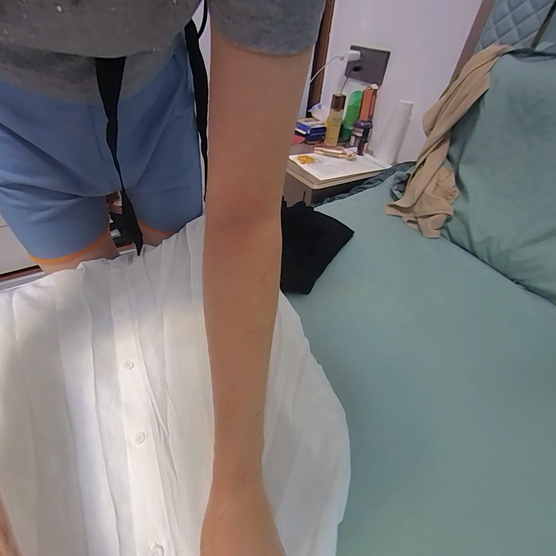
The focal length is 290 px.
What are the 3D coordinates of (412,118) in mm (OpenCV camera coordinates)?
(438, -522, 948)

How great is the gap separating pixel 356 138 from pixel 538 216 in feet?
2.303

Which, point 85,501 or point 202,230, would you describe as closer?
point 85,501

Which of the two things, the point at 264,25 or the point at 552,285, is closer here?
the point at 264,25

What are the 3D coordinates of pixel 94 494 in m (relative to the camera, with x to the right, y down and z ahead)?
(-0.175, 0.206, 0.268)

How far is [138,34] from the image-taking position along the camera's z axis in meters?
0.211

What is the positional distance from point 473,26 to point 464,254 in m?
0.584

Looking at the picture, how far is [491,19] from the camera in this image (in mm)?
689

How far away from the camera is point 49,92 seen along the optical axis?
1.086 feet

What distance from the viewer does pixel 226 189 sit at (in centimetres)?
24.0

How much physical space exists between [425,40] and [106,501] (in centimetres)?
123.4

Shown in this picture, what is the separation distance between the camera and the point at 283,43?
17.7cm

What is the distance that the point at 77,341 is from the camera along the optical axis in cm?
36.5

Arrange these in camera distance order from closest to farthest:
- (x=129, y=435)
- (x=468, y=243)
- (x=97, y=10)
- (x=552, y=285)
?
1. (x=97, y=10)
2. (x=129, y=435)
3. (x=552, y=285)
4. (x=468, y=243)

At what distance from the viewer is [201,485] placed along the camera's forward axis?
0.920ft

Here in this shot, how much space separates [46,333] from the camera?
37.4cm

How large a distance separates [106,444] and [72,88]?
1.332 feet

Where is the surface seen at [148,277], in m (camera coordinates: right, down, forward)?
(-0.212, -0.001, 0.462)

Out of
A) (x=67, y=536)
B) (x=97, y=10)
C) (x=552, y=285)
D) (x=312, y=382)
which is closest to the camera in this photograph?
(x=97, y=10)

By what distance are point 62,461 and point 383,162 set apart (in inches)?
43.67

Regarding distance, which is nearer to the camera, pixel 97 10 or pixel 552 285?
pixel 97 10

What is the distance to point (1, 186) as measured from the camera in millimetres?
395

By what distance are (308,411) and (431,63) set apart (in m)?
1.008
